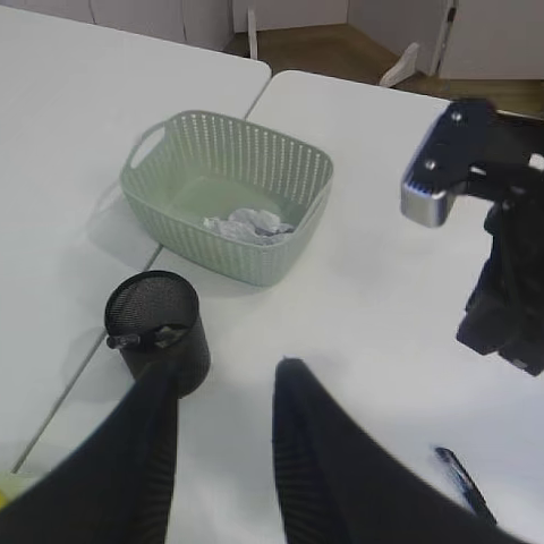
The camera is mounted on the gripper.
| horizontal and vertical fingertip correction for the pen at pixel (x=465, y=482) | 20 cm to the right / 27 cm down. |
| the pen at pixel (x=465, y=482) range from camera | 47 cm. |
